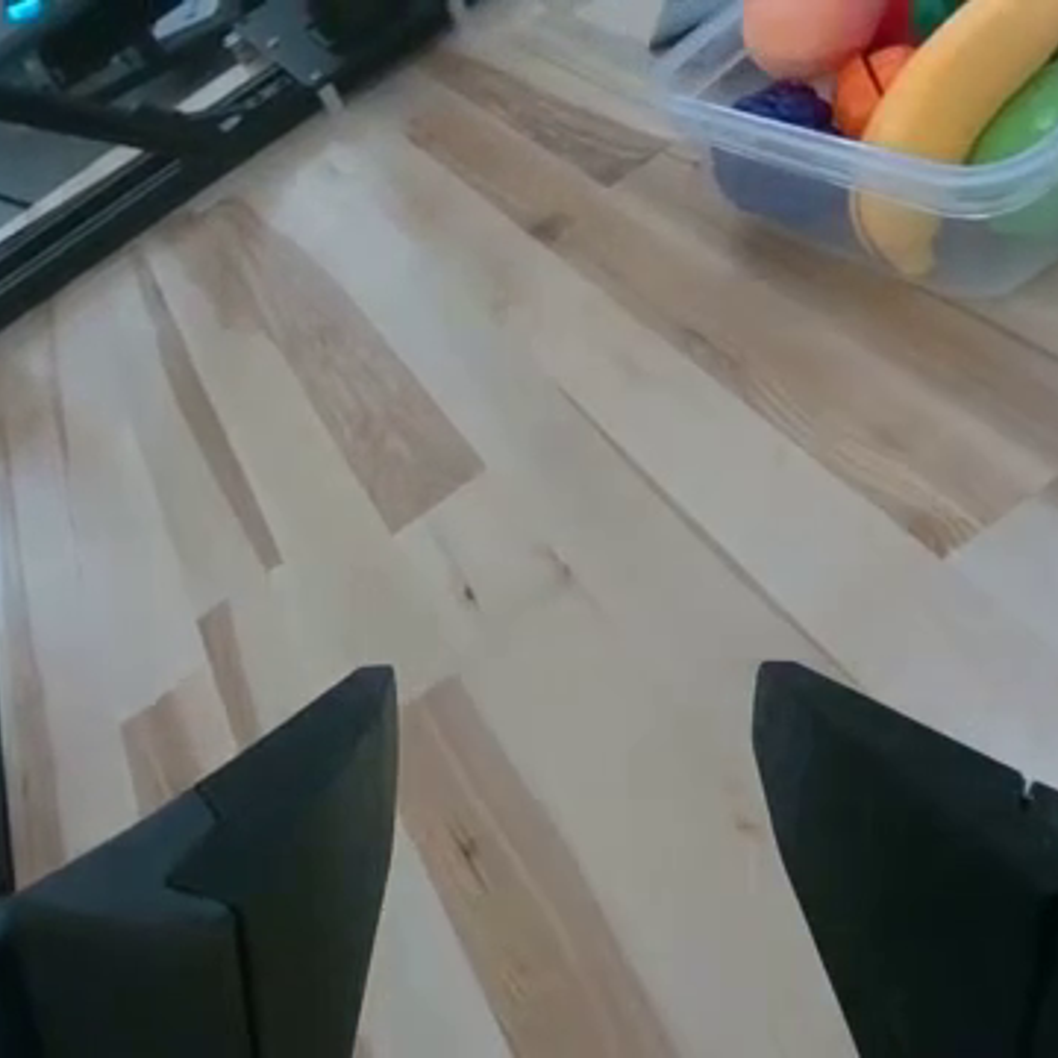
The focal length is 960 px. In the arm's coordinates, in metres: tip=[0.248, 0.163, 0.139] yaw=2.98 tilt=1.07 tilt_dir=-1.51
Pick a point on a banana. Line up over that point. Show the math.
Banana: pixel (991, 45)
Going straight down, the gripper lands at: (785, 999)
Offset right in the picture ~ 0.121 m
Offset up in the picture ~ 0.256 m
Picture right, in the arm's axes = (cos(yaw), sin(yaw)) = (cos(2.98), sin(2.98)) = (-0.987, 0.161)
Picture up, in the arm's axes = (-sin(yaw), cos(yaw)) = (-0.161, -0.987)
Move = offset right * picture right + offset up * picture up = 0.121 * (-0.987, 0.161) + 0.256 * (-0.161, -0.987) = (-0.161, -0.233) m
Target = tip + move = (0.248, 0.163) + (-0.161, -0.233) = (0.087, -0.070) m
Distance to move = sqrt((-0.161)**2 + (-0.233)**2) = 0.283 m
Lined up to begin with (within 0.02 m)? 0.283 >= 0.02, so no
